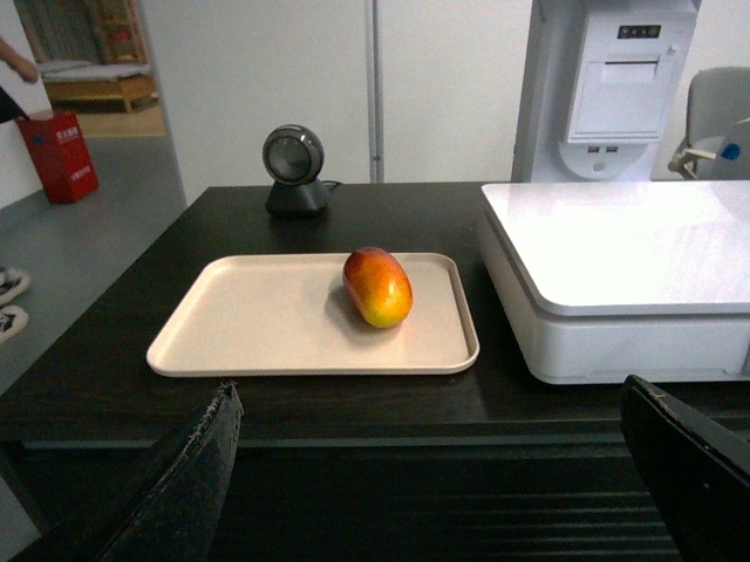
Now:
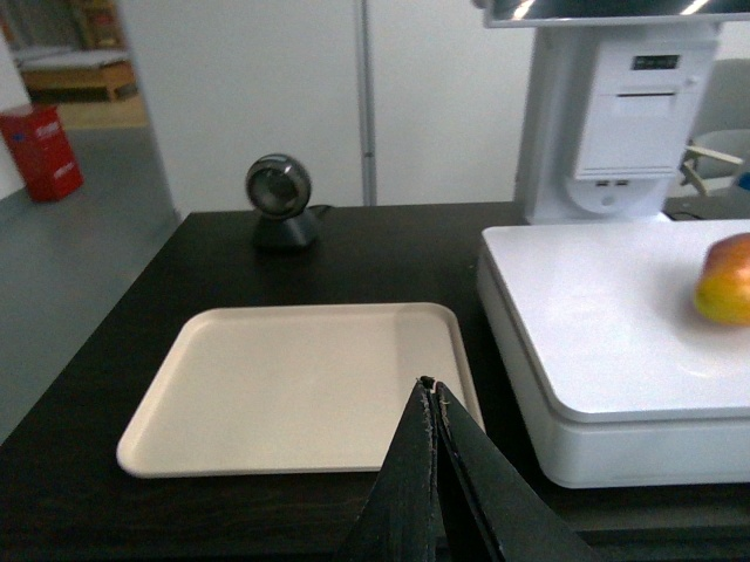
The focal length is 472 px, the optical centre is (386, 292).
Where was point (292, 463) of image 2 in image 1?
[304, 369]
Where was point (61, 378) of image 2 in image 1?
[93, 308]
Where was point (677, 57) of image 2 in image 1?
[659, 27]
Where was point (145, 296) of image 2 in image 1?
[168, 249]
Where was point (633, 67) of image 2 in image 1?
[619, 36]
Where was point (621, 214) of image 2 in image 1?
[612, 180]
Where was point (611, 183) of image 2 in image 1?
[601, 149]
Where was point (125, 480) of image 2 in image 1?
[154, 379]
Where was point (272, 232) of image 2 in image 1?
[286, 197]
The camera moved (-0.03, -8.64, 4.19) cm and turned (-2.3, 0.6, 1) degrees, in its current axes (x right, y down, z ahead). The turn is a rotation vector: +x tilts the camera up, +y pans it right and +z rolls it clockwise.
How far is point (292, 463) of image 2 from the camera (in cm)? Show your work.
Match in image 1: (304, 369)
Lens distortion: small
With the camera's turn undone = (304, 369) rotated by (2.3, -0.6, -1) degrees = (301, 351)
Parallax in y = 351 - 463 = -112 px
Pixels from centre = 351 - 292 = 59 px
Depth = (focal length · move down - pixels from centre · move ahead) / parallax = (472 · (-8.64) - 59 · 4.19) / (-112) = (-4078.08 - 247.21) / (-112) = -4325.29 / (-112) = 38.6 cm
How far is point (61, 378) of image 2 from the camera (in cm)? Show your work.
Match in image 1: (93, 308)
Lens distortion: small
With the camera's turn undone = (93, 308) rotated by (2.3, -0.6, -1) degrees = (86, 294)
Parallax in y = 294 - 378 = -84 px
Pixels from centre = 294 - 292 = 2 px
Depth = (focal length · move down - pixels from centre · move ahead) / parallax = (472 · (-8.64) - 2 · 4.19) / (-84) = (-4078.08 - 8.38) / (-84) = -4086.46 / (-84) = 48.6 cm
